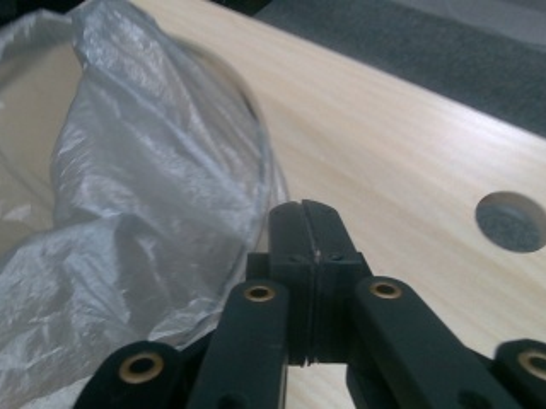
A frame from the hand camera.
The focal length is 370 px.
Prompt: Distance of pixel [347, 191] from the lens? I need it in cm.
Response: 29.2cm

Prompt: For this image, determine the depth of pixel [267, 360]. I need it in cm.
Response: 5.4cm

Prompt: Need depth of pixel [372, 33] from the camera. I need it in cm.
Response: 136.7cm

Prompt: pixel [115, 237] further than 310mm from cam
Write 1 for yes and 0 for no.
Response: 0

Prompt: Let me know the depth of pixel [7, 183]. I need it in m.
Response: 0.303m

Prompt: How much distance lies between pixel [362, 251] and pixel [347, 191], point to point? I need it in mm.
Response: 52mm

